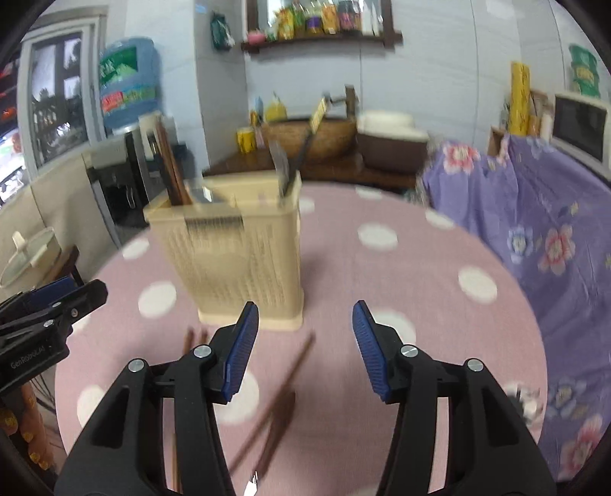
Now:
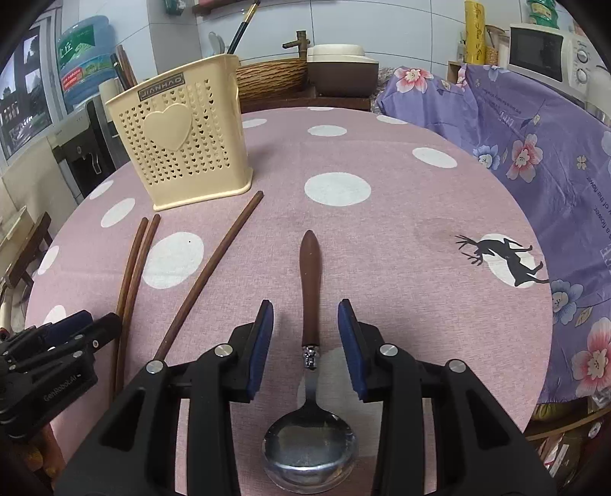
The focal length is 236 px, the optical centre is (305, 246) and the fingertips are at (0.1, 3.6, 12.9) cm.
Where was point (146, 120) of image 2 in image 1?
[196, 248]
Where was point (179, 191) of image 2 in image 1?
[227, 310]
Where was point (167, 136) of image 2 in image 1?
[220, 268]
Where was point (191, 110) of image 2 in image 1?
[249, 250]
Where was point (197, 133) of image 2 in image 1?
[253, 270]
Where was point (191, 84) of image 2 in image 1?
[251, 226]
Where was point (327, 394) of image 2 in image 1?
out of view
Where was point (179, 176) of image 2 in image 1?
[230, 300]
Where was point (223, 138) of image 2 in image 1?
[281, 279]
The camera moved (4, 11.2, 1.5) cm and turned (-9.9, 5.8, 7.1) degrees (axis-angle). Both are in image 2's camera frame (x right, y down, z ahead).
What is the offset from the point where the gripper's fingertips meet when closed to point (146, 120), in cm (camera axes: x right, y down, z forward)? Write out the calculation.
In image 1: (196, 248)
Lens distortion: too large to triangulate
Estimated depth ≈ 17.2 cm
Right of the camera ≈ -16.1 cm
Down from the camera ≈ -12.8 cm
Offset = (right, down, depth) - fingertips = (-16.1, -12.8, 17.2) - (0.1, 3.6, 12.9) = (-16.2, -16.4, 4.3) cm
Would the fingertips close on that exact spot? no
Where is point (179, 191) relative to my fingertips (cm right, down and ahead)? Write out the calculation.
In image 1: (227, 310)
Lens distortion: too large to triangulate
Estimated depth ≈ 24.4 cm
Right of the camera ≈ -14.9 cm
Down from the camera ≈ -6.6 cm
Offset = (right, down, depth) - fingertips = (-14.9, -6.6, 24.4) - (0.1, 3.6, 12.9) = (-15.0, -10.2, 11.5) cm
Would the fingertips close on that exact spot? no
